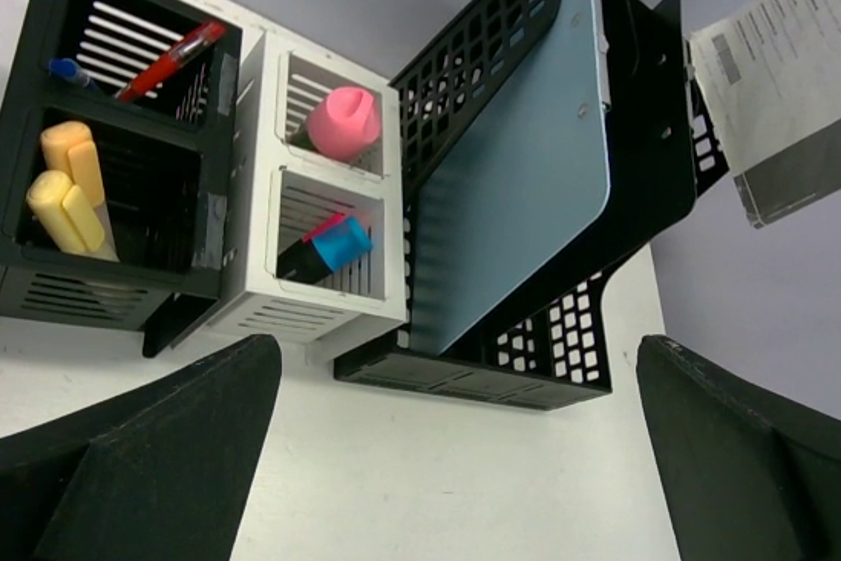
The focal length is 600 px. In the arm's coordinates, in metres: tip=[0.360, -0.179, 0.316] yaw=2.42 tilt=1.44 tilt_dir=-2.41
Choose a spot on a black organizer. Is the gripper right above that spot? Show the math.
Black organizer: pixel (164, 143)
Where the gripper would land: (126, 504)
Error right in the picture ≈ -0.055 m, ignoring height (the point only appears right of the landing spot because of the viewpoint)
Error up in the picture ≈ 0.163 m
Picture right, in the arm's axes = (cos(yaw), sin(yaw)) = (cos(2.42), sin(2.42)) = (-0.751, 0.661)
Picture up, in the arm's axes = (-sin(yaw), cos(yaw)) = (-0.661, -0.751)
Move = error right * picture right + error up * picture up = -0.055 * (-0.751, 0.661) + 0.163 * (-0.661, -0.751) = (-0.066, -0.159) m
Target = tip + move = (0.360, -0.179) + (-0.066, -0.159) = (0.294, -0.338) m
Length of the move = sqrt((-0.066)^2 + (-0.159)^2) = 0.172 m
Lined up (within 0.02 m)? 0.172 >= 0.02, so no
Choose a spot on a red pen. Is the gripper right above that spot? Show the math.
Red pen: pixel (206, 34)
Where the gripper would land: (126, 504)
Error right in the picture ≈ -0.054 m, ignoring height (the point only appears right of the landing spot because of the viewpoint)
Error up in the picture ≈ 0.245 m
Picture right, in the arm's axes = (cos(yaw), sin(yaw)) = (cos(2.42), sin(2.42)) = (-0.751, 0.661)
Picture up, in the arm's axes = (-sin(yaw), cos(yaw)) = (-0.661, -0.751)
Move = error right * picture right + error up * picture up = -0.054 * (-0.751, 0.661) + 0.245 * (-0.661, -0.751) = (-0.121, -0.220) m
Target = tip + move = (0.360, -0.179) + (-0.121, -0.220) = (0.239, -0.399) m
Length of the move = sqrt((-0.121)^2 + (-0.220)^2) = 0.251 m
Lined up (within 0.02 m)? 0.251 >= 0.02, so no
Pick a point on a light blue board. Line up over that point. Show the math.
Light blue board: pixel (523, 181)
Where the gripper would land: (126, 504)
Error right in the picture ≈ 0.130 m
Error up in the picture ≈ 0.179 m
Picture right, in the arm's axes = (cos(yaw), sin(yaw)) = (cos(2.42), sin(2.42)) = (-0.751, 0.661)
Picture up, in the arm's axes = (-sin(yaw), cos(yaw)) = (-0.661, -0.751)
Move = error right * picture right + error up * picture up = 0.130 * (-0.751, 0.661) + 0.179 * (-0.661, -0.751) = (-0.216, -0.048) m
Target = tip + move = (0.360, -0.179) + (-0.216, -0.048) = (0.144, -0.227) m
Length of the move = sqrt((-0.216)^2 + (-0.048)^2) = 0.221 m
Lined up before moving (within 0.02 m)? 0.221 >= 0.02, so no
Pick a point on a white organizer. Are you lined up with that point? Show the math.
White organizer: pixel (287, 187)
Where the gripper would land: (126, 504)
Error right in the picture ≈ 0.019 m
Error up in the picture ≈ 0.181 m
Picture right, in the arm's axes = (cos(yaw), sin(yaw)) = (cos(2.42), sin(2.42)) = (-0.751, 0.661)
Picture up, in the arm's axes = (-sin(yaw), cos(yaw)) = (-0.661, -0.751)
Move = error right * picture right + error up * picture up = 0.019 * (-0.751, 0.661) + 0.181 * (-0.661, -0.751) = (-0.134, -0.123) m
Target = tip + move = (0.360, -0.179) + (-0.134, -0.123) = (0.226, -0.302) m
Length of the move = sqrt((-0.134)^2 + (-0.123)^2) = 0.182 m
Lined up (within 0.02 m)? 0.182 >= 0.02, so no
